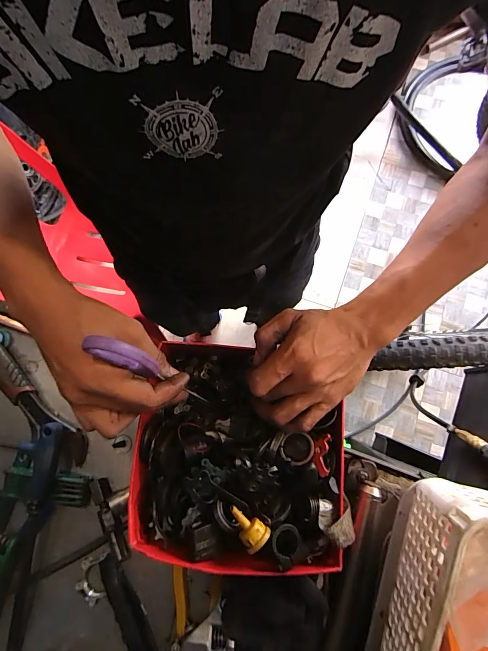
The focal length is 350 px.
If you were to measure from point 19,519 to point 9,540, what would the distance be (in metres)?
0.029

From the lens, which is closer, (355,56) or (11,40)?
(11,40)

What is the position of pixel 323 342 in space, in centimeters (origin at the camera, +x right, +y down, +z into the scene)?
(7.3, 1.5, 31.6)

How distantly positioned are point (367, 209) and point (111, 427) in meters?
1.439

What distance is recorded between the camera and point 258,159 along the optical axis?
266 millimetres

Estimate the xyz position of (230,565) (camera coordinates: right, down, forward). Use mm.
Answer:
(-13, 224, 324)

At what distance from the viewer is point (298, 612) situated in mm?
345

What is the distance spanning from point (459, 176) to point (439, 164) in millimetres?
1320

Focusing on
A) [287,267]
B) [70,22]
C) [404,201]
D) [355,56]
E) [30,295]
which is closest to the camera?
[70,22]

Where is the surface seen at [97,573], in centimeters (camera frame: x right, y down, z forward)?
(-17.9, 30.2, 42.3)

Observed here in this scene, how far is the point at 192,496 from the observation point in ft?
1.131

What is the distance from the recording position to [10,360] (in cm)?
47.1

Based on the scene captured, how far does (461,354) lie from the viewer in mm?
632

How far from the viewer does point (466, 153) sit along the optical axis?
4.279ft

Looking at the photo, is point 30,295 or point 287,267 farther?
point 287,267

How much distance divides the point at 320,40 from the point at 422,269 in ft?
0.698

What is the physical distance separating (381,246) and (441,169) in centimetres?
39.6

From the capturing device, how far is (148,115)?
21.0 centimetres

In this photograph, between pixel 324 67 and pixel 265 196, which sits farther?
pixel 265 196

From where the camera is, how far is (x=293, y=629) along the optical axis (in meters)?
0.340

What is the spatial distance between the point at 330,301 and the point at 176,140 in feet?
3.970

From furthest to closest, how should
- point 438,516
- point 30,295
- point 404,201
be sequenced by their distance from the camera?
point 404,201 → point 30,295 → point 438,516

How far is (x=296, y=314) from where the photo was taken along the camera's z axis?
334 mm
